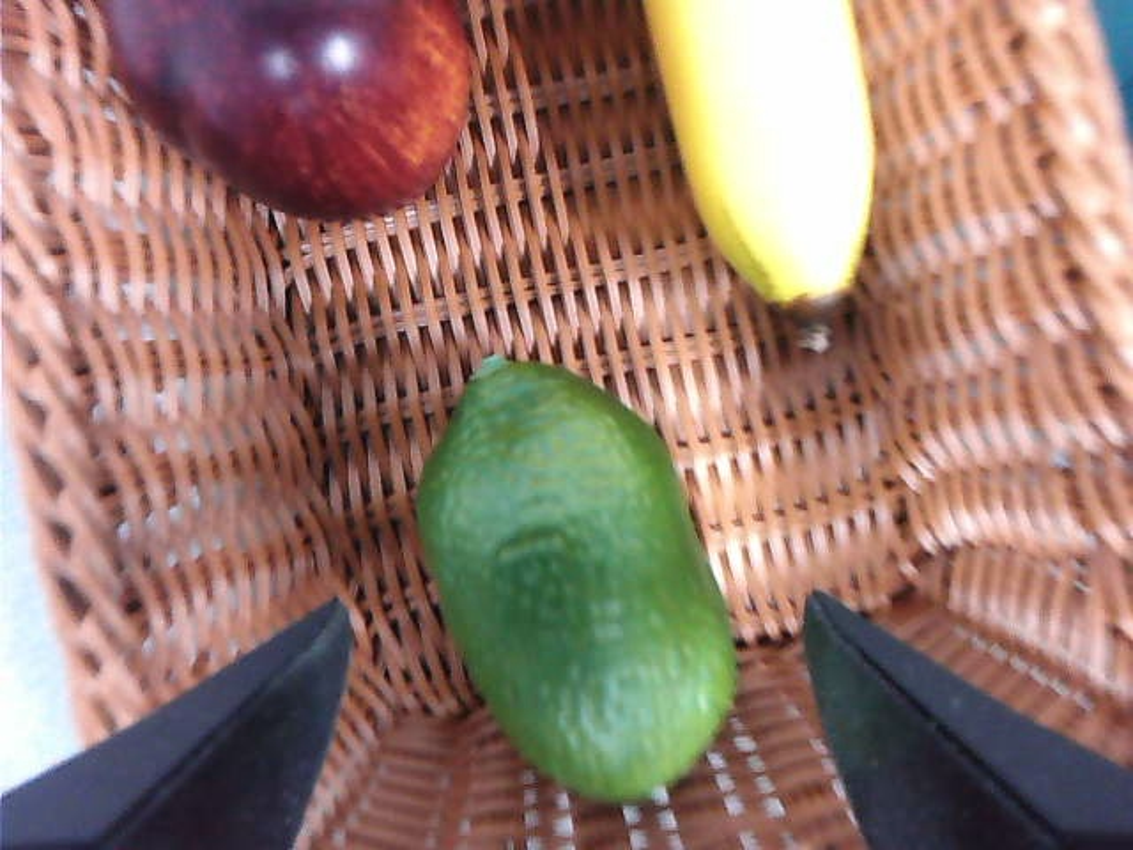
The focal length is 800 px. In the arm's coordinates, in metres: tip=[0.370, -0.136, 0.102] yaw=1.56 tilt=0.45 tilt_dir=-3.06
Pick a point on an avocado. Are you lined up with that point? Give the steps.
Avocado: pixel (570, 576)
Where the gripper would land: (589, 606)
Error right in the image ≈ -0.003 m
Error up in the image ≈ 0.005 m
Image right, in the arm's axes = (cos(yaw), sin(yaw)) = (cos(1.56), sin(1.56)) = (0.011, 1.000)
Image up, in the arm's axes = (-sin(yaw), cos(yaw)) = (-1.000, 0.011)
Move = error right × image right + error up × image up = -0.003 × (0.011, 1.000) + 0.005 × (-1.000, 0.011) = (-0.005, -0.003) m
Goal = tip + move = (0.370, -0.136) + (-0.005, -0.003) = (0.365, -0.139) m
Distance to move = √((-0.005)² + (-0.003)²) = 0.006 m
Lined up (within 0.02 m)? 0.006 < 0.02, so yes
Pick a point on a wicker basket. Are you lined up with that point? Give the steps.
Wicker basket: pixel (992, 445)
Where the gripper would land: (589, 606)
Error right in the image ≈ 0.081 m
Error up in the image ≈ 0.029 m
Image right, in the arm's axes = (cos(yaw), sin(yaw)) = (cos(1.56), sin(1.56)) = (0.011, 1.000)
Image up, in the arm's axes = (-sin(yaw), cos(yaw)) = (-1.000, 0.011)
Move = error right × image right + error up × image up = 0.081 × (0.011, 1.000) + 0.029 × (-1.000, 0.011) = (-0.028, 0.081) m
Goal = tip + move = (0.370, -0.136) + (-0.028, 0.081) = (0.342, -0.055) m
Distance to move = √((-0.028)² + 0.081²) = 0.086 m
Lined up (within 0.02 m)? 0.086 ≥ 0.02, so no
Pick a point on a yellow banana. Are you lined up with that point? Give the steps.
Yellow banana: pixel (770, 133)
Where the gripper would land: (589, 606)
Error right in the image ≈ 0.035 m
Error up in the image ≈ 0.087 m
Image right, in the arm's axes = (cos(yaw), sin(yaw)) = (cos(1.56), sin(1.56)) = (0.011, 1.000)
Image up, in the arm's axes = (-sin(yaw), cos(yaw)) = (-1.000, 0.011)
Move = error right × image right + error up × image up = 0.035 × (0.011, 1.000) + 0.087 × (-1.000, 0.011) = (-0.087, 0.036) m
Goal = tip + move = (0.370, -0.136) + (-0.087, 0.036) = (0.283, -0.100) m
Distance to move = √((-0.087)² + 0.036²) = 0.094 m
Lined up (within 0.02 m)? 0.094 ≥ 0.02, so no
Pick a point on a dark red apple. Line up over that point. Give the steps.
Dark red apple: pixel (292, 98)
Where the gripper would land: (589, 606)
Error right in the image ≈ -0.051 m
Error up in the image ≈ 0.088 m
Image right, in the arm's axes = (cos(yaw), sin(yaw)) = (cos(1.56), sin(1.56)) = (0.011, 1.000)
Image up, in the arm's axes = (-sin(yaw), cos(yaw)) = (-1.000, 0.011)
Move = error right × image right + error up × image up = -0.051 × (0.011, 1.000) + 0.088 × (-1.000, 0.011) = (-0.089, -0.050) m
Goal = tip + move = (0.370, -0.136) + (-0.089, -0.050) = (0.281, -0.186) m
Distance to move = √((-0.089)² + (-0.050)²) = 0.102 m
Lined up already (within 0.02 m)? 0.102 ≥ 0.02, so no
